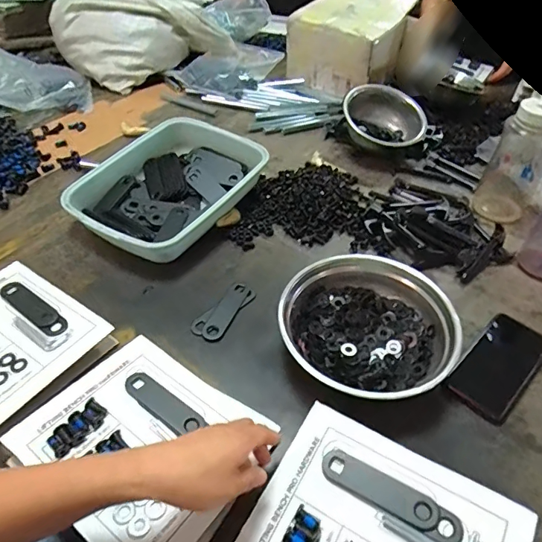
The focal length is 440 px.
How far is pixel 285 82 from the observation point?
117.6 centimetres

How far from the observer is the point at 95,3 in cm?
113.6

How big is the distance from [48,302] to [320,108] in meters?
0.777

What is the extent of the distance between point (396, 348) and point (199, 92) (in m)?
0.866

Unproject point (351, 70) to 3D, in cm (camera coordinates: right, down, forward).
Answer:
(19.6, -49.1, 108.5)

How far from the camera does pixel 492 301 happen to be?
0.666m

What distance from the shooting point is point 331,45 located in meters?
1.085

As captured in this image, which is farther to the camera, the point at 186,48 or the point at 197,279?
the point at 186,48

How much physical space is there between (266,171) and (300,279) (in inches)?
14.20

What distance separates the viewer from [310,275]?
61.1 centimetres

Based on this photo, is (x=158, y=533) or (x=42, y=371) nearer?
(x=158, y=533)

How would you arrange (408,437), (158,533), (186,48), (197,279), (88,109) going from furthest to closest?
(186,48) → (88,109) → (197,279) → (408,437) → (158,533)

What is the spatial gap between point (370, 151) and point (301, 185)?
23.3 centimetres

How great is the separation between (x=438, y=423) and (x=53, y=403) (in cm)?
44.2

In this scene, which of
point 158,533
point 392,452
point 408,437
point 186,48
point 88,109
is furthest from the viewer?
point 186,48

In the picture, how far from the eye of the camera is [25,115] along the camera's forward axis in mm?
1028

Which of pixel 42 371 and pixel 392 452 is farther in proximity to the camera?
pixel 42 371

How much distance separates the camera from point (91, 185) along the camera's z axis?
75.7 cm

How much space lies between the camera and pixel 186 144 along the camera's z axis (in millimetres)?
873

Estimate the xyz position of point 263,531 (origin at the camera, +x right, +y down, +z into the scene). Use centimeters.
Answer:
(-0.7, 24.4, 41.5)

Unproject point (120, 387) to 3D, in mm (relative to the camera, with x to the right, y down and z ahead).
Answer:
(-177, 137, 520)

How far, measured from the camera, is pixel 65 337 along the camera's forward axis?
1.838 ft

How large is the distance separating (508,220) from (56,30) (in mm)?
1205
